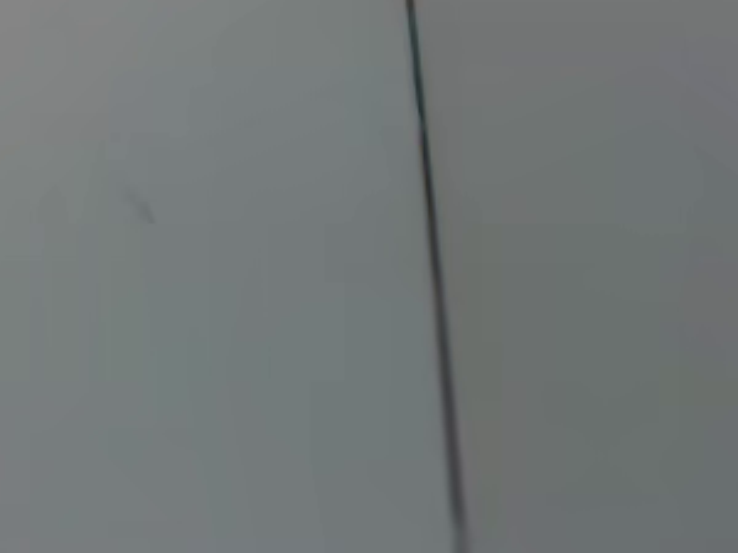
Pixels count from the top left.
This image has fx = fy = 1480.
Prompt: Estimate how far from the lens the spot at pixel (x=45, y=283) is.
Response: About 30.7 inches.

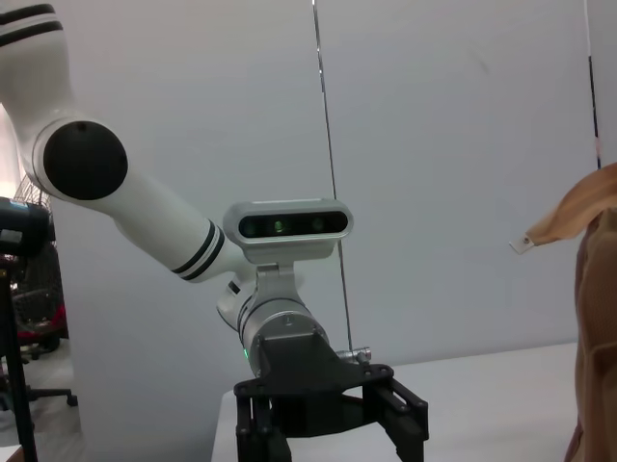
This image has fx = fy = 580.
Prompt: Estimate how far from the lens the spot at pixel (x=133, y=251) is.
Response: About 33.2 inches.

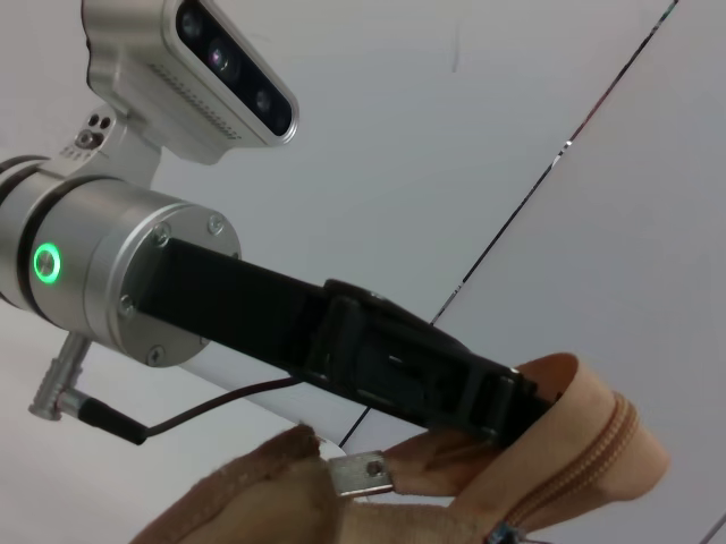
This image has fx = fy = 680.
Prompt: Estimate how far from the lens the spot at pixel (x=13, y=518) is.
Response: About 18.1 inches.

